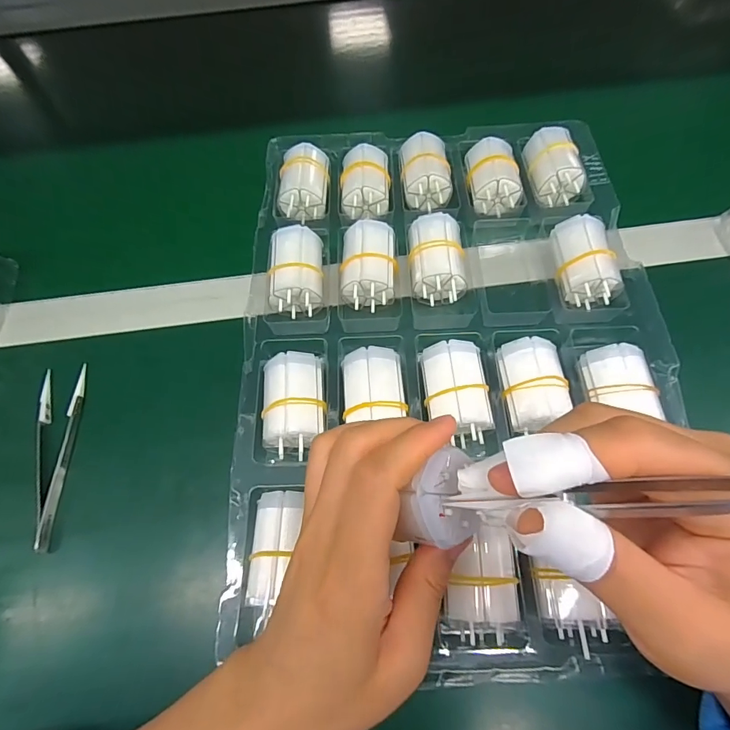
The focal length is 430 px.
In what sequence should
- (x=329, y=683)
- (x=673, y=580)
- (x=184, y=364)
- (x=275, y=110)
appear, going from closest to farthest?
(x=673, y=580)
(x=329, y=683)
(x=184, y=364)
(x=275, y=110)

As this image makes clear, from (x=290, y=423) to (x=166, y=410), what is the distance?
34.3 centimetres

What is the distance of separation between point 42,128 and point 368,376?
1.291 metres

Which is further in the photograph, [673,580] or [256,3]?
[256,3]

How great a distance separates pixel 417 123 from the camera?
4.827 feet

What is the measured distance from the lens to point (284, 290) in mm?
300

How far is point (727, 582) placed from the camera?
127 millimetres

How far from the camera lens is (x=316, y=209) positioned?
360mm

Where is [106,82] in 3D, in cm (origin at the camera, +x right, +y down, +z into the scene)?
(-67.0, -73.1, 110.7)

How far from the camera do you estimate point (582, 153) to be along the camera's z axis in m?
0.363

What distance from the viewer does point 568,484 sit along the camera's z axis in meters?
0.129

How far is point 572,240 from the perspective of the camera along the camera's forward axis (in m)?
0.309

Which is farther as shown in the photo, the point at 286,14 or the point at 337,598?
the point at 286,14

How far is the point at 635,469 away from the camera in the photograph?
0.406ft

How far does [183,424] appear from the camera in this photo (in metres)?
0.556

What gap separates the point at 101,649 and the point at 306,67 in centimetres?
151.9

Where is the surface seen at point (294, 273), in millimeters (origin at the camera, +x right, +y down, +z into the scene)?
(-50, -65, 303)

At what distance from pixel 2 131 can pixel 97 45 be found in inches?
12.11

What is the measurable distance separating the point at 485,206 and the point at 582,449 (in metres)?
0.275

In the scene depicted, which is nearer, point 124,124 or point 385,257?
point 385,257

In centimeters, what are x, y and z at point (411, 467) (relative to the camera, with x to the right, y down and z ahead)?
(1.7, 3.8, 16.0)

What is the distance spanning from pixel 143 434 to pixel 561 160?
52.0 centimetres

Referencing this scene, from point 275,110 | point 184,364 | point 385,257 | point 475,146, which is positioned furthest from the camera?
point 275,110
